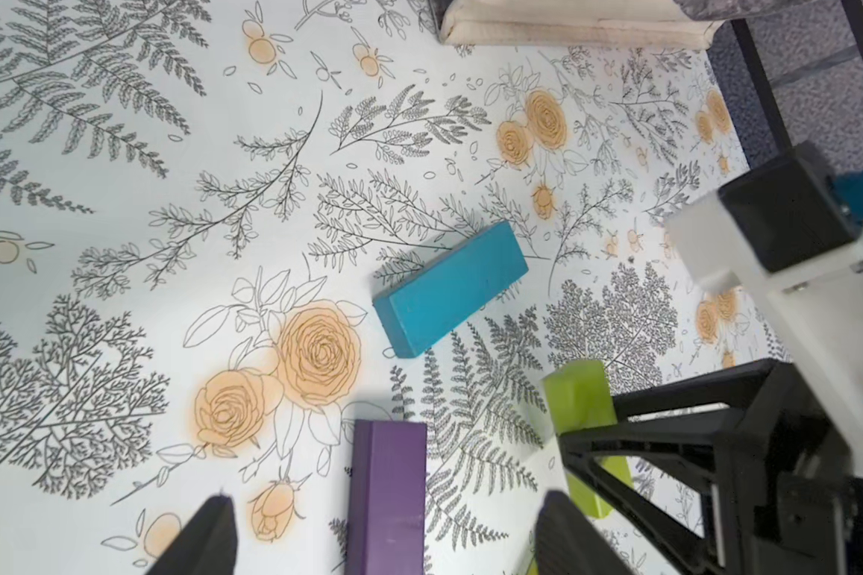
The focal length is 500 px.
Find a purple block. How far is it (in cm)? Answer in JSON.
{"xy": [388, 444], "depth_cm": 20.7}
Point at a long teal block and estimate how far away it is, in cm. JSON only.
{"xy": [433, 301], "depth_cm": 23.4}
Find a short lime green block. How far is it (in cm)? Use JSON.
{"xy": [592, 413], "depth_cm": 23.5}
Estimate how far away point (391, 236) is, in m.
0.246
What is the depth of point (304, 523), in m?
0.197
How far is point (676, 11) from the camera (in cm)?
30.0
